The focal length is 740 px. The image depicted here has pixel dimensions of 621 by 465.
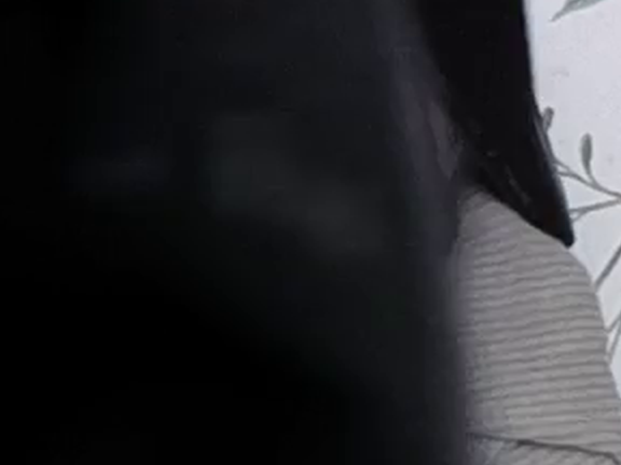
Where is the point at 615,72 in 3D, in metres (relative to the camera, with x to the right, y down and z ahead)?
(0.069, -0.037, 0.155)

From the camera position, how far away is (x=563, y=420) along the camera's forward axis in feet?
0.354

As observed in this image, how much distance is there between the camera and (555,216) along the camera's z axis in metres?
0.116

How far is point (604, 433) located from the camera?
11.2 cm

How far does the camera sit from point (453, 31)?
0.087 meters

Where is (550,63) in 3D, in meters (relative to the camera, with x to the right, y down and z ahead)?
(0.056, -0.040, 0.164)

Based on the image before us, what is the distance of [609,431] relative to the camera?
11.2 cm

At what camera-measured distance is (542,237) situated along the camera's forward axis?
11.2 centimetres

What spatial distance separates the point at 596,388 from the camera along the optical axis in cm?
11.2

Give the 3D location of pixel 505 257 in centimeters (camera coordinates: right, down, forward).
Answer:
(2.9, 0.4, 10.8)

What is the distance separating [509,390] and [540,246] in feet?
0.075

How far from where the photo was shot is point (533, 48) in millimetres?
167

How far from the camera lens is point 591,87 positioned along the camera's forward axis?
157mm

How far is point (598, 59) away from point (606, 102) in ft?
0.039
